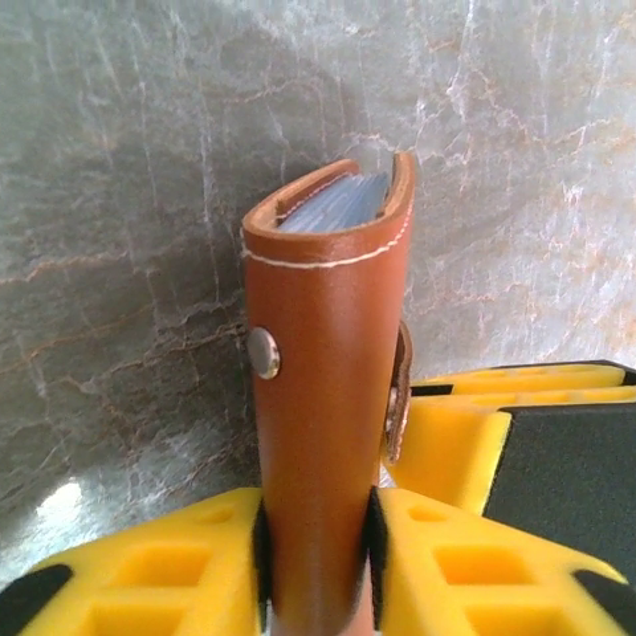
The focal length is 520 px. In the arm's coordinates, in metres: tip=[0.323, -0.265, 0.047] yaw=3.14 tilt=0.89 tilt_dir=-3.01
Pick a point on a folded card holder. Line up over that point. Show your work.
Folded card holder: pixel (327, 343)
Spot straight below the gripper: (199, 445)
Offset right in the picture ≈ -0.013 m, ignoring height (the point only appears right of the landing spot because of the viewpoint)
Offset up in the picture ≈ 0.040 m
Picture right, in the arm's axes = (cos(yaw), sin(yaw)) = (cos(3.14), sin(3.14)) = (-1.000, 0.002)
Picture up, in the arm's axes = (-sin(yaw), cos(yaw)) = (-0.002, -1.000)
Move = offset right × picture right + offset up × picture up = -0.013 × (-1.000, 0.002) + 0.040 × (-0.002, -1.000) = (0.013, -0.040) m
Target = tip + move = (0.323, -0.265) + (0.013, -0.040) = (0.336, -0.305) m
Length of the move = √(0.013² + (-0.040)²) = 0.042 m
Lined up before the move (within 0.02 m)? 0.042 ≥ 0.02, so no
